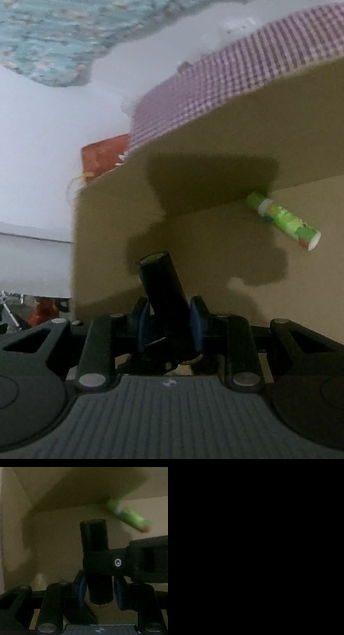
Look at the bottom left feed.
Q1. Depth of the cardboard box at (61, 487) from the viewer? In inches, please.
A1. approx. 7.5 in

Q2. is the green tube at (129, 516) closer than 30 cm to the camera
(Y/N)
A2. Y

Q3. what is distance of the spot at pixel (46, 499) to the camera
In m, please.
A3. approx. 0.206 m

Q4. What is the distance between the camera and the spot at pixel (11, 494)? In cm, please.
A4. approx. 15.0 cm

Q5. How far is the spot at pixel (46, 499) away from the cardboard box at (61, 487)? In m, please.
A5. approx. 0.028 m

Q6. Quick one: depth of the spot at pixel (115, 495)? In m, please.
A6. approx. 0.221 m

